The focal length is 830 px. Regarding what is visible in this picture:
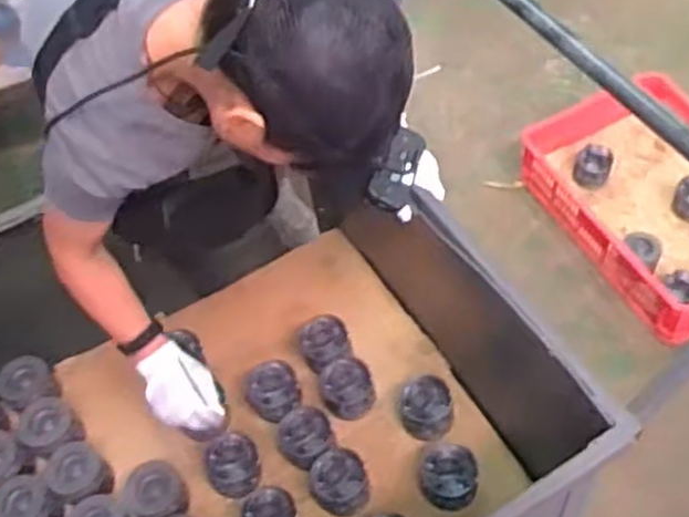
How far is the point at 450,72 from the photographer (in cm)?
226.0

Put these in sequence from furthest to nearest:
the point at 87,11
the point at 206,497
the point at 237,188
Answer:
the point at 206,497
the point at 237,188
the point at 87,11

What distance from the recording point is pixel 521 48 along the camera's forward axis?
223.8cm

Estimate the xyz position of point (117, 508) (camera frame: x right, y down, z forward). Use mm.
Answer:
(-339, 375, 1259)

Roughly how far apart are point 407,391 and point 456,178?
90.6cm

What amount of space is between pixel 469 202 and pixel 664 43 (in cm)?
93.5

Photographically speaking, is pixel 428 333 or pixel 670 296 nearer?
pixel 428 333

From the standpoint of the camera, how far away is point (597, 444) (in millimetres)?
954

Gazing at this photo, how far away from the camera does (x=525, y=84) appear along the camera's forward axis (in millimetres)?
2219

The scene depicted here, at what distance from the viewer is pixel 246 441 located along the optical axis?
1.340 metres

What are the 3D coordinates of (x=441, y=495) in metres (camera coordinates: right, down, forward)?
(0.150, 0.365, 1.268)

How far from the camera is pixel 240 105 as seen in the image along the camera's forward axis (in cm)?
82.3

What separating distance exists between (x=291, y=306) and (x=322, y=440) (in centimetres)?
32.1

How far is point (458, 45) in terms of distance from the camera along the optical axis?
7.477ft

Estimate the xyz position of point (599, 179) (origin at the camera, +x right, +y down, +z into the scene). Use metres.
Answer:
(0.627, -0.193, 2.000)

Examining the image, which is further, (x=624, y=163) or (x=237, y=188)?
(x=624, y=163)

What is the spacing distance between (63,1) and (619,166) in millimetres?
1496

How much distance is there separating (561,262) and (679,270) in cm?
29.6

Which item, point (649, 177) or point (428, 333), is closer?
point (428, 333)

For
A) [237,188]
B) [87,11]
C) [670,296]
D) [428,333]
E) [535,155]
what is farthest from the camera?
[535,155]

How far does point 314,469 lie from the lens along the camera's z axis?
1.296m

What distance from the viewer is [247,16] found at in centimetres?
76.6

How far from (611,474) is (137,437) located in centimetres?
84.7
